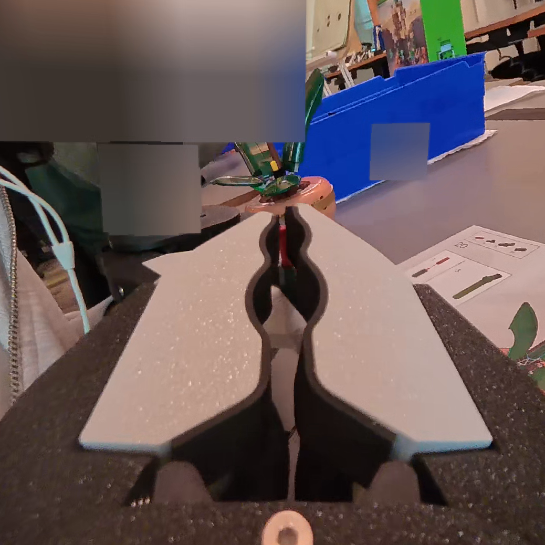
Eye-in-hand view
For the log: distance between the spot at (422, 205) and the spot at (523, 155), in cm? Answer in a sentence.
The vector from the spot at (422, 205) to the spot at (523, 155) has a length of 13.3 cm.
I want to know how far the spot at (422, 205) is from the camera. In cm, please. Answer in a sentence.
The camera is separated from the spot at (422, 205) by 41.9 cm.
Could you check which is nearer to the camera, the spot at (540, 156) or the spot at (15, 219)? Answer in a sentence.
Out of the spot at (540, 156) and the spot at (15, 219), closest to the camera is the spot at (540, 156).
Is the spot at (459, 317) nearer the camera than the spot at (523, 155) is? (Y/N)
Y
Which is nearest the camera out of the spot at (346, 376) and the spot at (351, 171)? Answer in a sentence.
Weighing the spot at (346, 376) against the spot at (351, 171) for camera distance, the nearer is the spot at (346, 376).
